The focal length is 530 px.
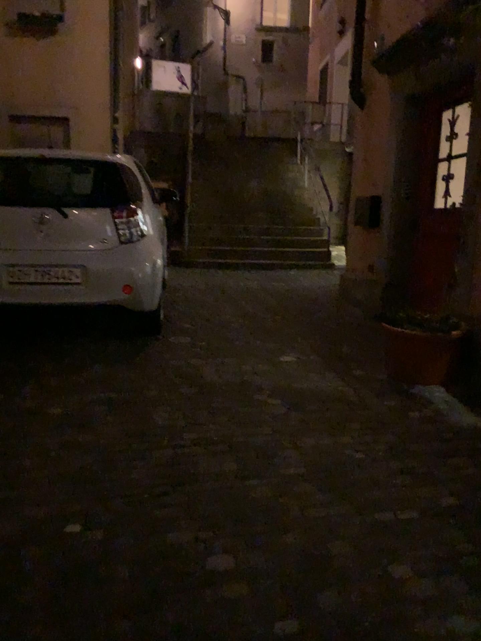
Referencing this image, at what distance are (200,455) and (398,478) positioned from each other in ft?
2.95

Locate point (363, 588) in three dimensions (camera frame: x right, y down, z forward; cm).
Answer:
(40, 89, 171)

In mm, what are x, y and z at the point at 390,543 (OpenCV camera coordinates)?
(549, 834, 1919)

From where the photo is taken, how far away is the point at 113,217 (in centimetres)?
388

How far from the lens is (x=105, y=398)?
121 inches

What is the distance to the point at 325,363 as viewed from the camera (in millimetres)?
3707

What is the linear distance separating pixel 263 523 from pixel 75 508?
2.42ft

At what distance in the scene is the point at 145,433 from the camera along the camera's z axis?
106 inches

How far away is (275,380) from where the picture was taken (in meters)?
3.38

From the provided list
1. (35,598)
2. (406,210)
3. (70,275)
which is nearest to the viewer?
(35,598)

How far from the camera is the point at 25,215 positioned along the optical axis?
3.74m

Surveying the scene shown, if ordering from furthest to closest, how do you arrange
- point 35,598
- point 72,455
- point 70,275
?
point 70,275 > point 72,455 > point 35,598

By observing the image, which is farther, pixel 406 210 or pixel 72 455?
pixel 406 210

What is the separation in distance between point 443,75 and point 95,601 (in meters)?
4.08

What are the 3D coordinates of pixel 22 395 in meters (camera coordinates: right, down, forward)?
(-1.27, 0.48, 3.09)

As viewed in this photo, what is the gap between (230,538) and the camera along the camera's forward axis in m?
1.93

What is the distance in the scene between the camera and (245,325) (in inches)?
177

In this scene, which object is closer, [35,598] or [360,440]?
[35,598]

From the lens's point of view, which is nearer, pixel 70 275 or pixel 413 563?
pixel 413 563

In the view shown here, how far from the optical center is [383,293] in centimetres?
490

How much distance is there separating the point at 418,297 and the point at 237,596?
2.62 m

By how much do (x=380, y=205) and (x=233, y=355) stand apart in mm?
2219

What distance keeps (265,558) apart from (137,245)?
2623 millimetres
